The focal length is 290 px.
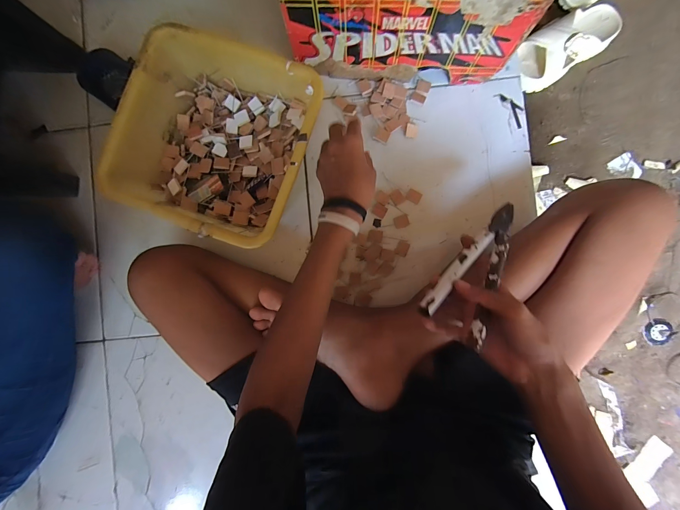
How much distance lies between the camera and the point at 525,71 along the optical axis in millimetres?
617

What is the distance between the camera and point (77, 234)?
500 mm

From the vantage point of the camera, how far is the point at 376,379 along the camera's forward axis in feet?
1.252

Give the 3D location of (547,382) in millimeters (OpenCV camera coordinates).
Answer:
(209, 128, 293)

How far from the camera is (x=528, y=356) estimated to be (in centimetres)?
29.8

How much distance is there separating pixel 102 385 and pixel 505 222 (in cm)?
72.6

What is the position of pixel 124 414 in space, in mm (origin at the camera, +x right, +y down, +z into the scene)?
(-391, 290, 529)

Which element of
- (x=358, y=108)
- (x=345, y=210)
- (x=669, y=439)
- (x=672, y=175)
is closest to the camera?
(x=345, y=210)

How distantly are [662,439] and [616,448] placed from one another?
3.51 inches

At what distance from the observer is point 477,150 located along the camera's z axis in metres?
0.517

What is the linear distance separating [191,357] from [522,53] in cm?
83.9

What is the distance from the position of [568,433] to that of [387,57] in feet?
1.775

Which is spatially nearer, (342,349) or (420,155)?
(342,349)

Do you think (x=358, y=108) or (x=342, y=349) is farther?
(x=358, y=108)

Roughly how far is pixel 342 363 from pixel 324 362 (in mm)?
37

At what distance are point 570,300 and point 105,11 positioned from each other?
92.9 centimetres

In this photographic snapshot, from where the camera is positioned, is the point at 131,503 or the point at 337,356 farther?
the point at 131,503

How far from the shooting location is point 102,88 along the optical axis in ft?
1.686

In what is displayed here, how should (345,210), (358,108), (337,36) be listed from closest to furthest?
(345,210) < (337,36) < (358,108)

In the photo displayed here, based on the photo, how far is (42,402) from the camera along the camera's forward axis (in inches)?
17.99

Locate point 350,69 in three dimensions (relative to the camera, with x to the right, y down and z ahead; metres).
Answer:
(0.018, -0.313, 0.492)

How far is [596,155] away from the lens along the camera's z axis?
62.3 cm

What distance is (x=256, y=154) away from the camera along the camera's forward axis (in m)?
0.480
